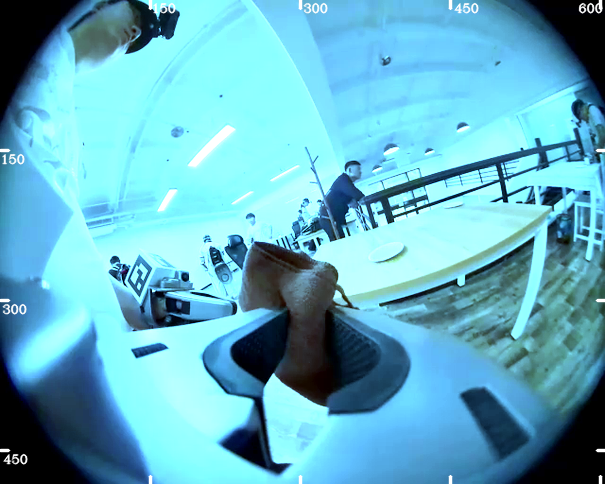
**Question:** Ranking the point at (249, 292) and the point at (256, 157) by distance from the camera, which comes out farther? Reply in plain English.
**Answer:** It would be the point at (256, 157).

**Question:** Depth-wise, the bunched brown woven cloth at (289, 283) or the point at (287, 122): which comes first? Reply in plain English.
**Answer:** That would be the bunched brown woven cloth at (289, 283).

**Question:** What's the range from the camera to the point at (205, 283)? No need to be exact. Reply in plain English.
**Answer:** It's roughly 4.5 m from the lens.

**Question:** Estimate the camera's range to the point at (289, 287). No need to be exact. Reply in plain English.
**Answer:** I'd estimate 0.1 m.

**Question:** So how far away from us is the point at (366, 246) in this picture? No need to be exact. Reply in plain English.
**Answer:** The depth is 0.7 m.

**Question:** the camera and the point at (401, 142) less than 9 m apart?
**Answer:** yes

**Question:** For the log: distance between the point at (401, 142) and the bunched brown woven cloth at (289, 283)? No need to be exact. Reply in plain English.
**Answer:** roughly 7.5 m

